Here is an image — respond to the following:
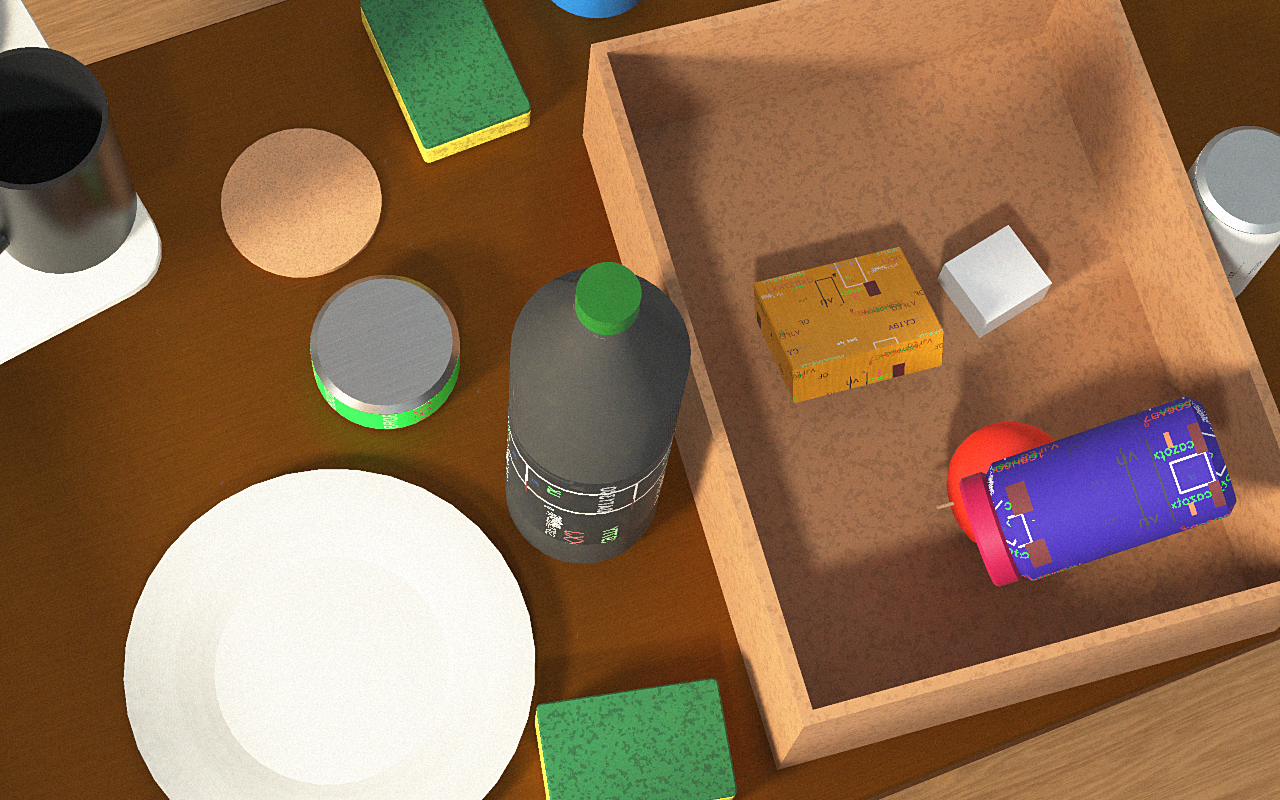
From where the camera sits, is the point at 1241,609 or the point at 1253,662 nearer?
the point at 1241,609

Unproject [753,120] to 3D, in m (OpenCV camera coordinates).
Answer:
(0.069, -0.170, 1.511)

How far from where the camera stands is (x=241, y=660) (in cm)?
138.4

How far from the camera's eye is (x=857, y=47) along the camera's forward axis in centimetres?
148.1

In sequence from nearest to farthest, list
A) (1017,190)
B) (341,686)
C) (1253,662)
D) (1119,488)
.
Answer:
(1119,488)
(341,686)
(1017,190)
(1253,662)

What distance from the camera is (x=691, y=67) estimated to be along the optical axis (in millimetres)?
1441

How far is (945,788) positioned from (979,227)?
66.6cm

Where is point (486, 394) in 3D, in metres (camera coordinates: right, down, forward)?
(-0.089, -0.003, 1.447)

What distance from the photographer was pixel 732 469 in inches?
51.78

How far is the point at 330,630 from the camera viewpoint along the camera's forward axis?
4.567 ft

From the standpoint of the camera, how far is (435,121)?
1.473 m

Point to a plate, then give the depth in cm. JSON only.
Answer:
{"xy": [330, 648], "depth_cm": 138.9}

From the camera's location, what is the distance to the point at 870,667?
4.610ft

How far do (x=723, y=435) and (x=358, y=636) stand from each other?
0.794ft

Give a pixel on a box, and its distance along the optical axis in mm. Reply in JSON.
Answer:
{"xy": [848, 324], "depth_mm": 1423}

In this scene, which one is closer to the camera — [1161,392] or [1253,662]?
[1161,392]

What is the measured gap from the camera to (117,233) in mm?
1321

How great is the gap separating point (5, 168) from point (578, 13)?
375 mm

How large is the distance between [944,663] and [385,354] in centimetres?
36.2
